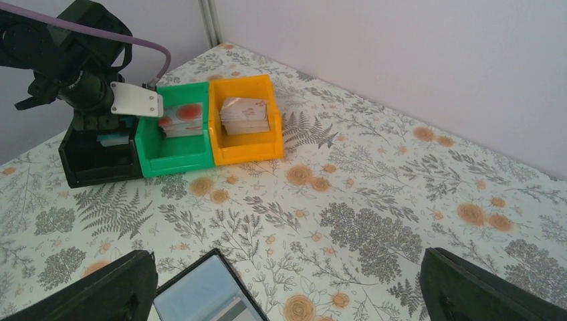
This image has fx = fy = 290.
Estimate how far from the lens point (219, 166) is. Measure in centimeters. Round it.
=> The distance between the lens and point (219, 166) is 53cm.
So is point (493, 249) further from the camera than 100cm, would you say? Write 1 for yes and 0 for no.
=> 0
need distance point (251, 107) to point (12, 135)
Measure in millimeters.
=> The Euclidean distance from point (251, 107) to point (12, 135) measures 488mm.
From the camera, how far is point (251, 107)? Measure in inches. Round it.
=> From where the picture was taken, point (251, 107) is about 22in away.
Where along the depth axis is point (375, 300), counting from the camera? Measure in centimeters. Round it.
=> The distance from the camera to point (375, 300) is 37cm.
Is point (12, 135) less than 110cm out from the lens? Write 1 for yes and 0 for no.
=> 1
